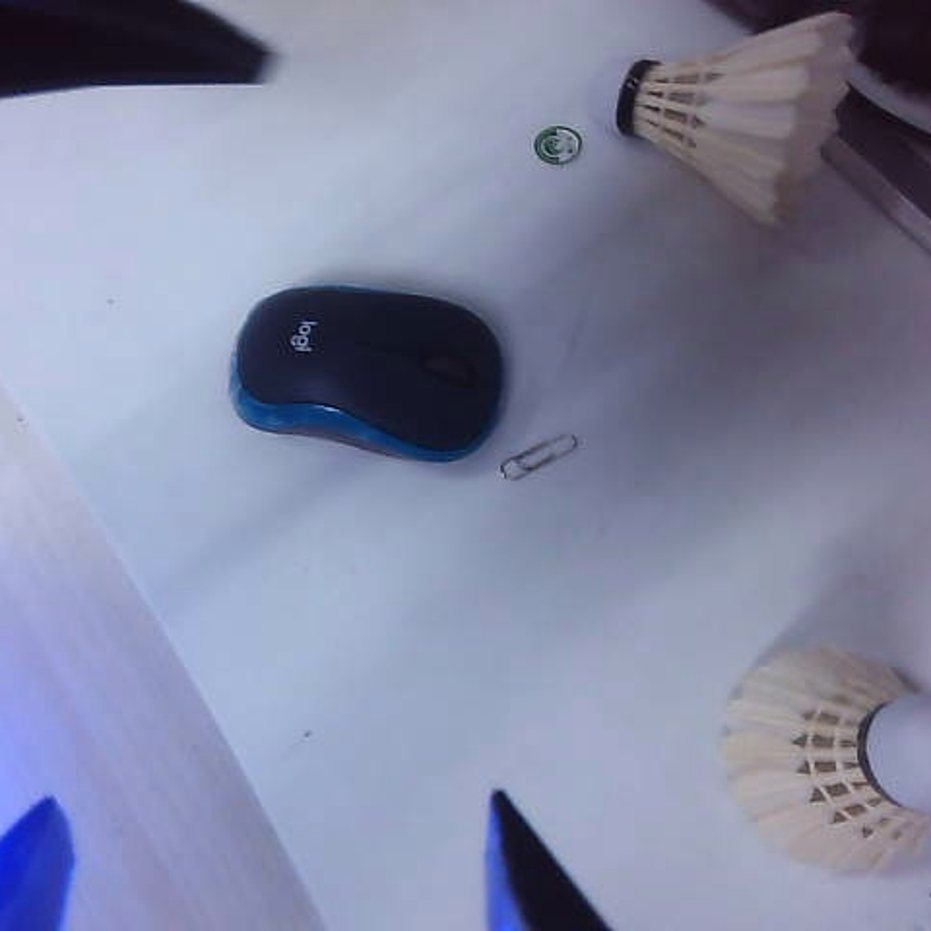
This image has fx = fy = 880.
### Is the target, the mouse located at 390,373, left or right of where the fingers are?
Right, as far as I can tell.

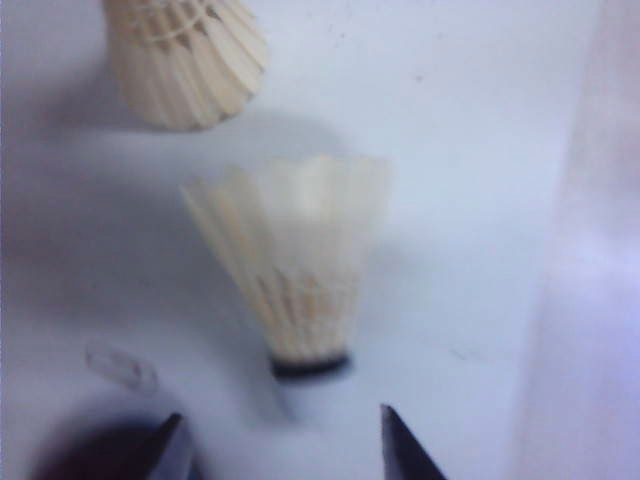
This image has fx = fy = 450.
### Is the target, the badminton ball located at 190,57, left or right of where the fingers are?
Left, as far as I can tell.

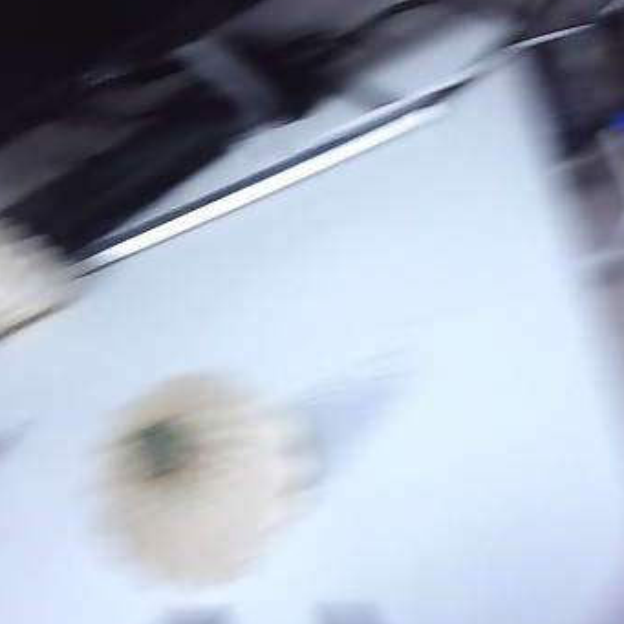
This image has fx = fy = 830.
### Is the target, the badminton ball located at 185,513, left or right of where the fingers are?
Left, as far as I can tell.

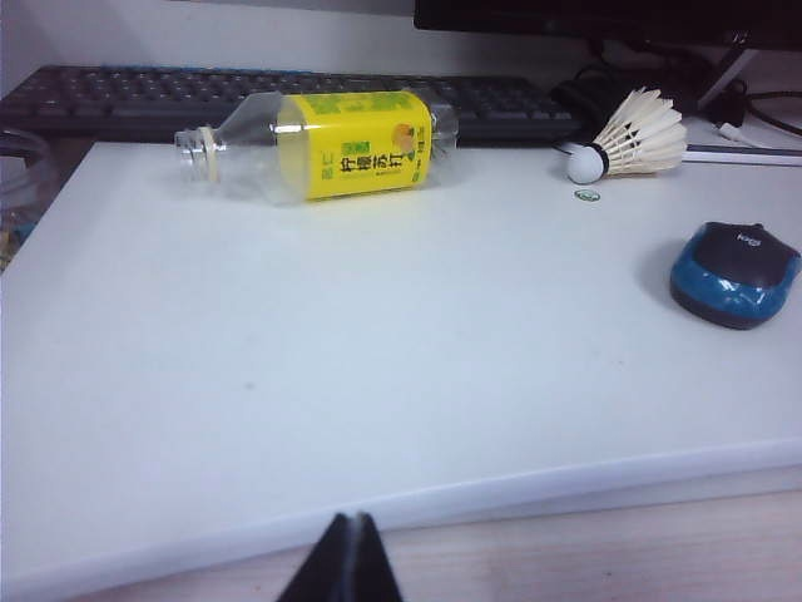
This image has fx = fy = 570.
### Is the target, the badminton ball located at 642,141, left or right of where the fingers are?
Right, as far as I can tell.

